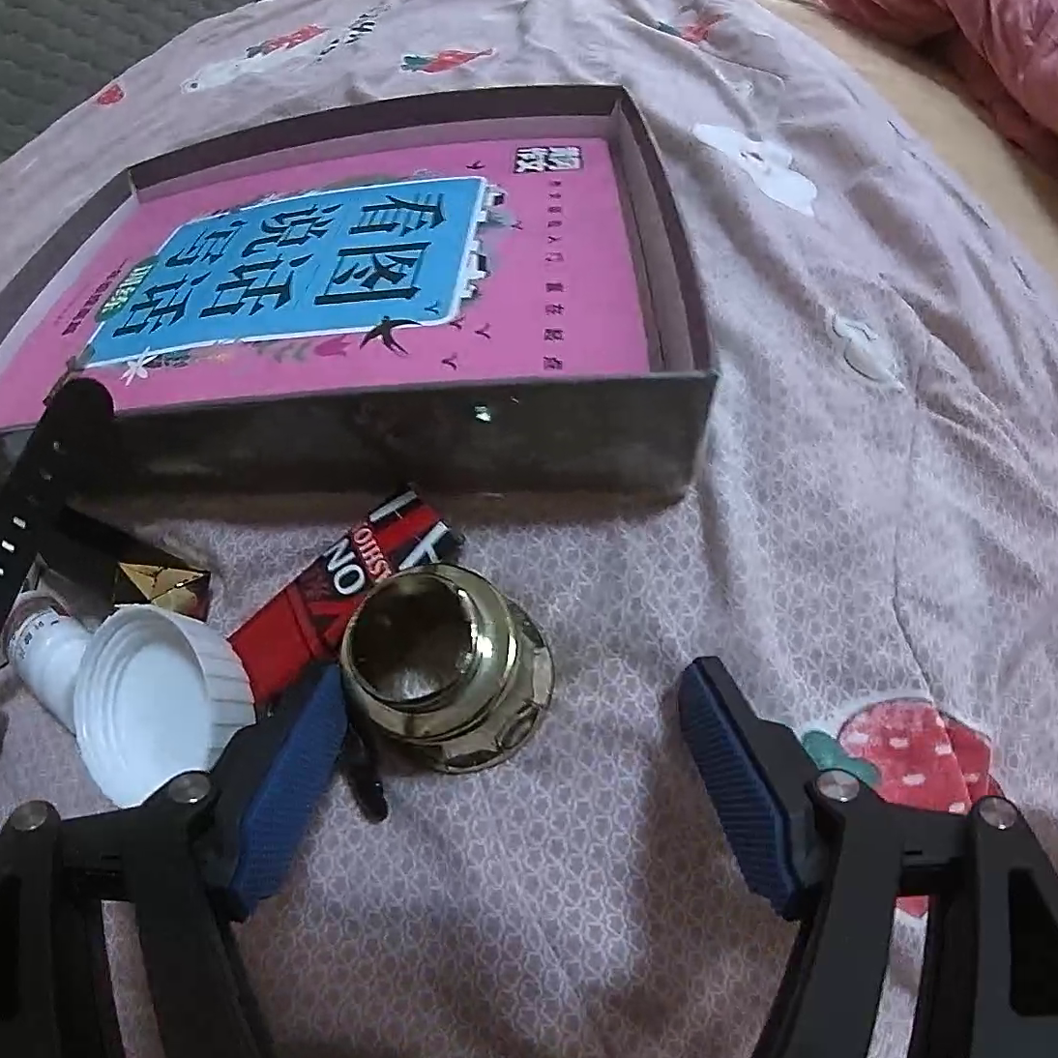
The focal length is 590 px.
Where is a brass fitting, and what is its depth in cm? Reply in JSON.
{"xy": [451, 678], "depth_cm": 10.3}
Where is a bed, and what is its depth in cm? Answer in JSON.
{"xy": [862, 514], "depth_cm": 13.8}
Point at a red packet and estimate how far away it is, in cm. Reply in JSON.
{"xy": [330, 601], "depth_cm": 13.5}
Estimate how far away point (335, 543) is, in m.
0.149
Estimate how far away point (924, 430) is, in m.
0.161
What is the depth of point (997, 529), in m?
0.133
